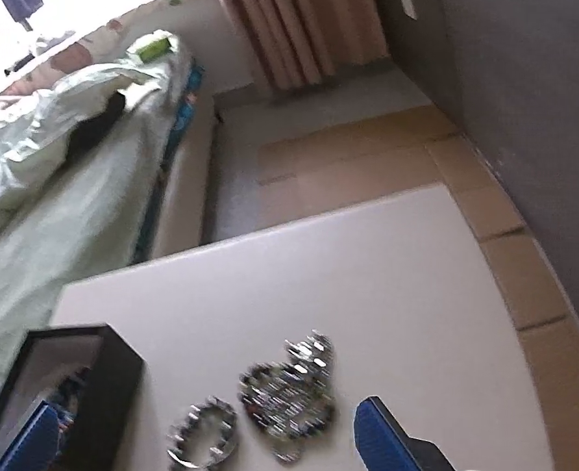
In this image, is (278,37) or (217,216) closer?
(217,216)

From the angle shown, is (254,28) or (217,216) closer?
(217,216)

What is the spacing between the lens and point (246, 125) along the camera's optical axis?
1656 mm

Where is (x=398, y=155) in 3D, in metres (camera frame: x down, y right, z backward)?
(-0.251, 0.345, -1.201)

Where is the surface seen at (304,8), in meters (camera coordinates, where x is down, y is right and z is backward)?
(-0.918, 0.106, -1.433)

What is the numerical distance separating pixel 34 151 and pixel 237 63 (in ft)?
3.912

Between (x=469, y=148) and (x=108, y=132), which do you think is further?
(x=469, y=148)

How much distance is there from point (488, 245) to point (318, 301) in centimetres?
70.5

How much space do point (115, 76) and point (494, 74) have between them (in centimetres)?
88.3

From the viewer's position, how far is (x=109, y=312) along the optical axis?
1.243 ft

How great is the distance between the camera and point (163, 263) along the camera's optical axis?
41.0 cm

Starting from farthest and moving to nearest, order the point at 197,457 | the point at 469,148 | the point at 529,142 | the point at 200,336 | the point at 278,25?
1. the point at 278,25
2. the point at 469,148
3. the point at 529,142
4. the point at 200,336
5. the point at 197,457

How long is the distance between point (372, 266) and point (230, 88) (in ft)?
5.453

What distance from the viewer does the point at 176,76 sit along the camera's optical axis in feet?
3.978

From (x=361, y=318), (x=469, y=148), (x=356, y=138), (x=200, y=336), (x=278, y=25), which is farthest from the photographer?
(x=278, y=25)

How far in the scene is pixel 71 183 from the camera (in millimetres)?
686

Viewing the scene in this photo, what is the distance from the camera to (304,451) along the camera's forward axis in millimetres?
228

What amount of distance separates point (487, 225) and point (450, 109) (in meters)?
0.506

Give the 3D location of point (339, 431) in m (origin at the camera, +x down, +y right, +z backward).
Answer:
(0.122, 0.037, -0.233)

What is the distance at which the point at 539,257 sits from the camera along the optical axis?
790 mm

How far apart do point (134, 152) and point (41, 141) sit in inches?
9.31

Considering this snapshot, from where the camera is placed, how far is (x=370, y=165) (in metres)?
1.204

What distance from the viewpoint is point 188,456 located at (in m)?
0.244
